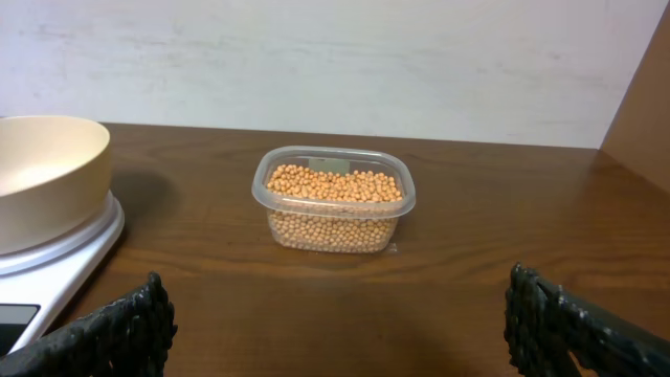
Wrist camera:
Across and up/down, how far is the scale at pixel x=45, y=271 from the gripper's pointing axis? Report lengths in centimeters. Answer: Move the gripper 23.7 centimeters to the left and 10.8 centimeters down.
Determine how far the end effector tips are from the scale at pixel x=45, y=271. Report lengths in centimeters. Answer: Distance is 30.0 centimeters.
